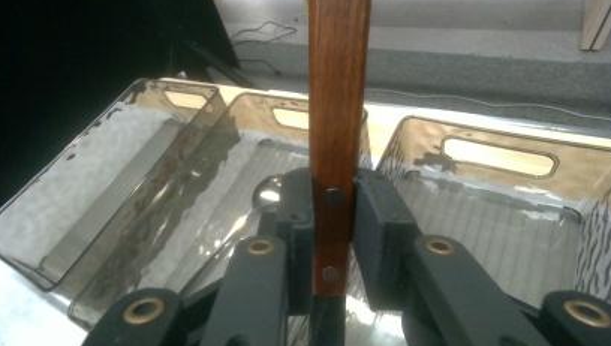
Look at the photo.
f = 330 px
How far do you reckon the spot at (463,129) is from the spoon at pixel (268,195)?
A: 20.3 centimetres B: 33.0 centimetres
A
How far is the spoon at pixel (268,195) from me, looking through this camera?
A: 36.0 centimetres B: 64.0 centimetres
A
Checking: how far is the spot at (81,63) from my camera right now?
A: 187.7 centimetres B: 51.2 centimetres C: 98.0 centimetres D: 359.4 centimetres
C
The spot at (107,249) and the spot at (541,78): how much farther off is the second one?
A: 272.0 centimetres B: 105.2 centimetres C: 169.1 centimetres
B
